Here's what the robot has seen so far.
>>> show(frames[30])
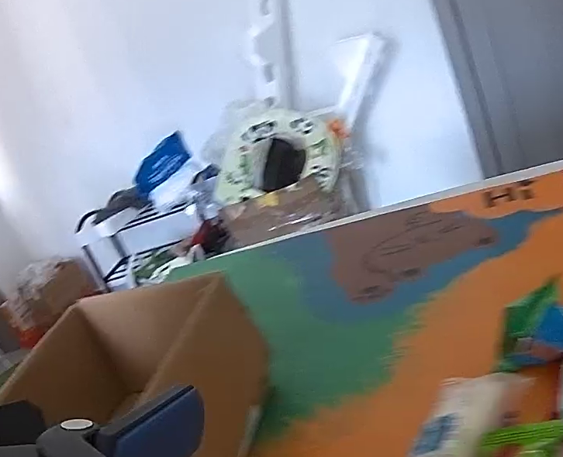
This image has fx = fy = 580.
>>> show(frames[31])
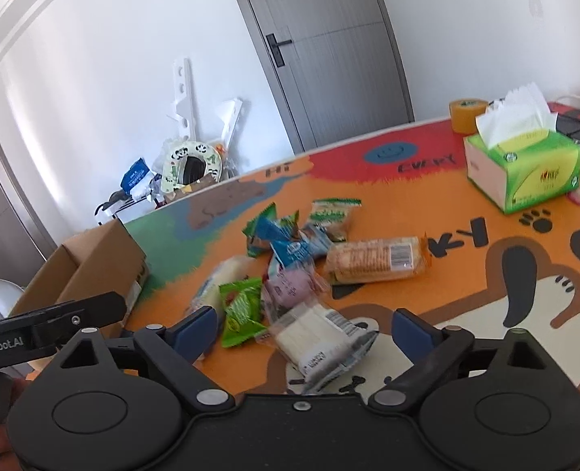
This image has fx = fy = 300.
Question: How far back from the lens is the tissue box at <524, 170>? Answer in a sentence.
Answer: That's 0.8 feet.

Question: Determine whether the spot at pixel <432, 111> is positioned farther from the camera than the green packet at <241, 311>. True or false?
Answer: true

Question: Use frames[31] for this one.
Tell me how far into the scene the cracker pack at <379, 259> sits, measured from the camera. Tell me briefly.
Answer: 0.8 feet.

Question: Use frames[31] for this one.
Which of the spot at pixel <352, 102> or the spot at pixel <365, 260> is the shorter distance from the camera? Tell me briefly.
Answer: The spot at pixel <365, 260>, I think.

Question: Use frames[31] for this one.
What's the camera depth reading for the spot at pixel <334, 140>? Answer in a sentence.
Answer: The depth is 6.6 feet.

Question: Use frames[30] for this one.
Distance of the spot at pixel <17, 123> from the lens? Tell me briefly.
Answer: 8.2 feet, roughly.

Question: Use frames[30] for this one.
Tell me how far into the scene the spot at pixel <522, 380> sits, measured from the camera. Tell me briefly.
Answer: Looks like 1.0 feet.

